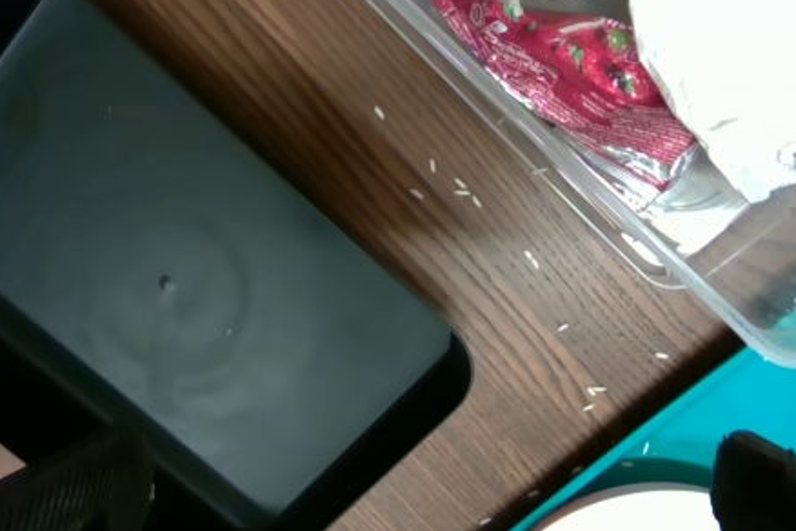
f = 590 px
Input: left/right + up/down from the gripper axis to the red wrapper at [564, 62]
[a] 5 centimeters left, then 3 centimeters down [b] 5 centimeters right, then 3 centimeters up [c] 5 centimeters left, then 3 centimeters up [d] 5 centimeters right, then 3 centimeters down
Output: [b] 5 centimeters right, then 3 centimeters up
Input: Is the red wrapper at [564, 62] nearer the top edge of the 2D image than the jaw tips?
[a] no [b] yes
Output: [b] yes
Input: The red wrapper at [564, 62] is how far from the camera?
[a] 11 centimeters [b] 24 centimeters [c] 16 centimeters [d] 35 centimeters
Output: [b] 24 centimeters
